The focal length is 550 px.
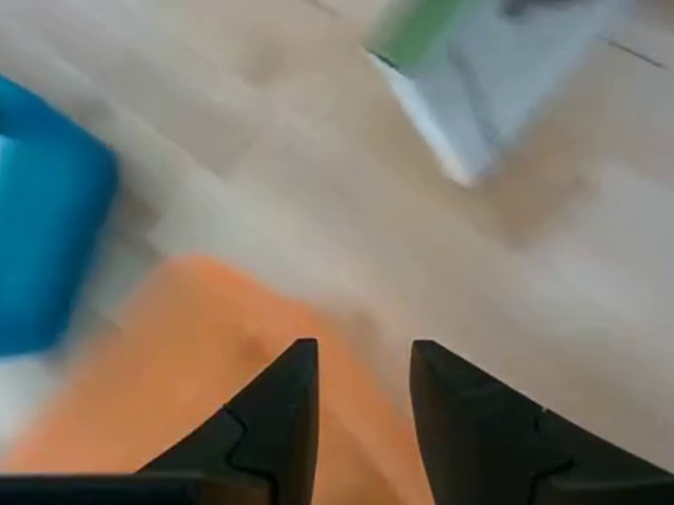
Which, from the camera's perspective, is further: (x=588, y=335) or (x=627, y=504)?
(x=588, y=335)

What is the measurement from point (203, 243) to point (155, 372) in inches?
2.49

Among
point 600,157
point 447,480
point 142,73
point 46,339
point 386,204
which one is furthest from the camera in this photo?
point 142,73

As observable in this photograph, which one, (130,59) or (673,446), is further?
(130,59)

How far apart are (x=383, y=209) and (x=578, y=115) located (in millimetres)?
77

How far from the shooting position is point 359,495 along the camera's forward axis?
7.86 inches

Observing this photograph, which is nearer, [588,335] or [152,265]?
[588,335]

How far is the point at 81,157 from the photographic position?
23.8 centimetres

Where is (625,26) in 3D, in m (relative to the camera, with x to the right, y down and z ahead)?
(0.101, -0.079, 0.195)

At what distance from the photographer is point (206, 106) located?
10.43 inches

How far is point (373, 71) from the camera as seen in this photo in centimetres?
23.2

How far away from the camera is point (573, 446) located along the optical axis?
6.4 cm

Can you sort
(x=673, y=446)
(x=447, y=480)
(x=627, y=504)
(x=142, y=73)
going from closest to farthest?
(x=627, y=504) < (x=447, y=480) < (x=673, y=446) < (x=142, y=73)

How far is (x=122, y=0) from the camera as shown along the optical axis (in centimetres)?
30.4

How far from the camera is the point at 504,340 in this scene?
19.1 centimetres

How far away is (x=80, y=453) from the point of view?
0.832ft

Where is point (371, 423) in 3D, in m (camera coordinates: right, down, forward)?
(0.013, 0.064, 0.203)

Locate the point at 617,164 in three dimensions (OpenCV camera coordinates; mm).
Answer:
(95, -30, 188)

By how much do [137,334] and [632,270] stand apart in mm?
207

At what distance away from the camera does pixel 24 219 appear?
23.6 centimetres

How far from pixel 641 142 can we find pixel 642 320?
0.06 m

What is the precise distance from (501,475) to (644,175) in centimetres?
15.2

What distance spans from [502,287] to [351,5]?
140mm
